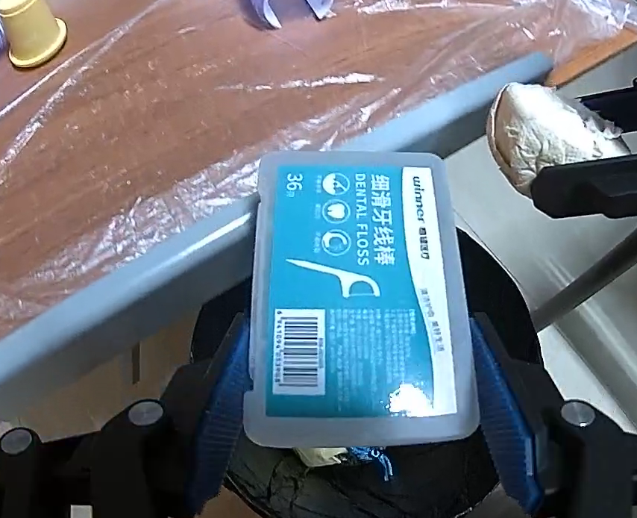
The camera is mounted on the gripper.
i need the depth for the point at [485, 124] 0.20 meters
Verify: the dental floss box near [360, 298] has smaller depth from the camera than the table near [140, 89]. Yes
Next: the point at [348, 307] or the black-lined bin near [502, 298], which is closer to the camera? The point at [348, 307]
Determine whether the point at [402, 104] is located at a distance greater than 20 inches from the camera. No
